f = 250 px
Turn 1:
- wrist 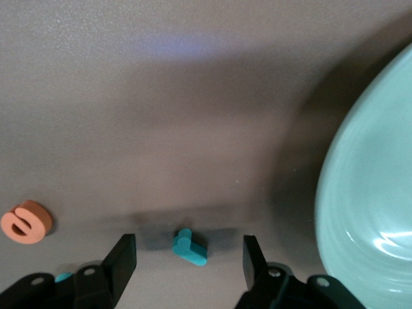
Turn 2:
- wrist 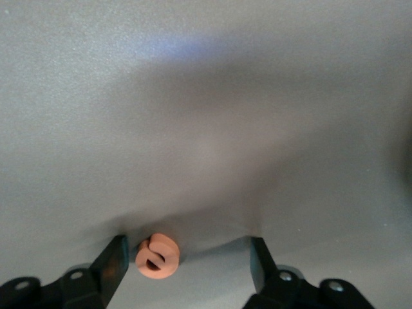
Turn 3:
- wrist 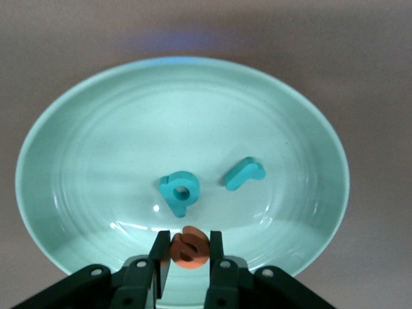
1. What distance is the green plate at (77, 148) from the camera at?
about 5.8 in
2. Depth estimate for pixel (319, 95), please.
about 5.7 in
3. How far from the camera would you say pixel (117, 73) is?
about 4.3 in
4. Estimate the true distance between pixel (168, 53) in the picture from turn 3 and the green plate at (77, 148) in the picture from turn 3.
about 3.0 in
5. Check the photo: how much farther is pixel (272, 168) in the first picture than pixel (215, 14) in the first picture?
about 1.2 in
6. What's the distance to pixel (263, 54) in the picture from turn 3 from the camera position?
about 5.2 in
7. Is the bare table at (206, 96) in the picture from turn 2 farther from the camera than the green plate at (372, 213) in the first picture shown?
no
